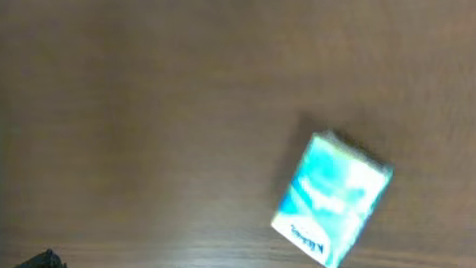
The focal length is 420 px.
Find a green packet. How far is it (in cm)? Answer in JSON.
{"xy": [341, 181], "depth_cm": 26.2}
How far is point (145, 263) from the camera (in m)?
0.380
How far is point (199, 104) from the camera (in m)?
0.347
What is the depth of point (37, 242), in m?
0.454
